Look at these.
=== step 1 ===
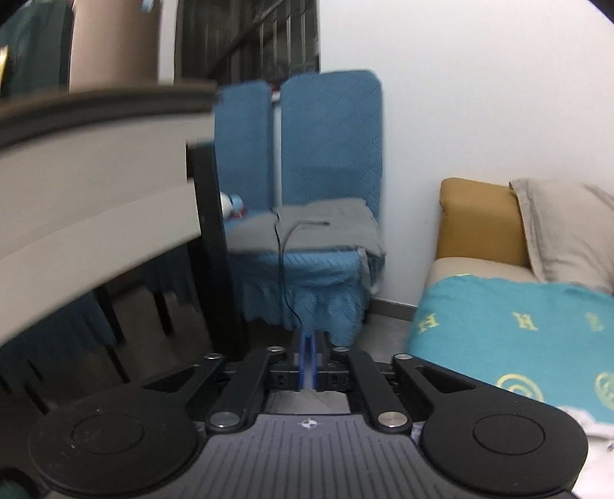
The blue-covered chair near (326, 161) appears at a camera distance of 0.87 m.
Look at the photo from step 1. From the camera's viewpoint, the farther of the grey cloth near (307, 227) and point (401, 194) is point (401, 194).
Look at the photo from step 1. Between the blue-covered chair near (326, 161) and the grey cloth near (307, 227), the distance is 0.32 m.
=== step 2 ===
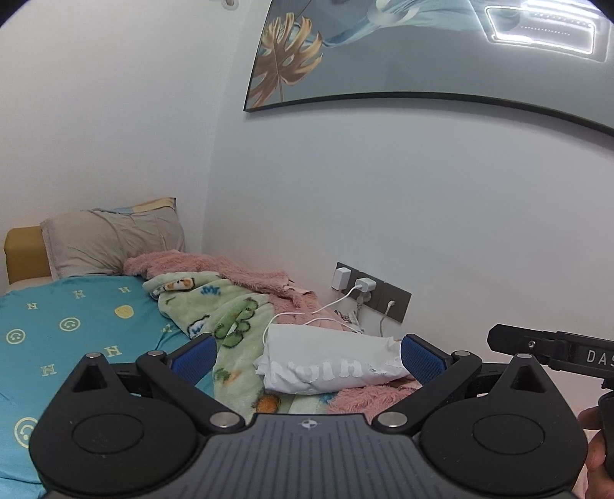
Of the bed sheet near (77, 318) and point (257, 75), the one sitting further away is point (257, 75).
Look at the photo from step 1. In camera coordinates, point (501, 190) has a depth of 0.62 m.
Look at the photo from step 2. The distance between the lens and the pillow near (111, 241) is 0.97 m.
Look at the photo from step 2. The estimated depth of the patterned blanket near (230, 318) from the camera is 0.71 m.
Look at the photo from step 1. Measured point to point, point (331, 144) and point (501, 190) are 0.52 m apart.
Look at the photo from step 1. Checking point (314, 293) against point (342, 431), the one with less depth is point (342, 431).
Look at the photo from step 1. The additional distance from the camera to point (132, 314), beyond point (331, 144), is 0.14 m.
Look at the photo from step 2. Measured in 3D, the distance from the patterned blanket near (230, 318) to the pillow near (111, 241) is 0.71 m.
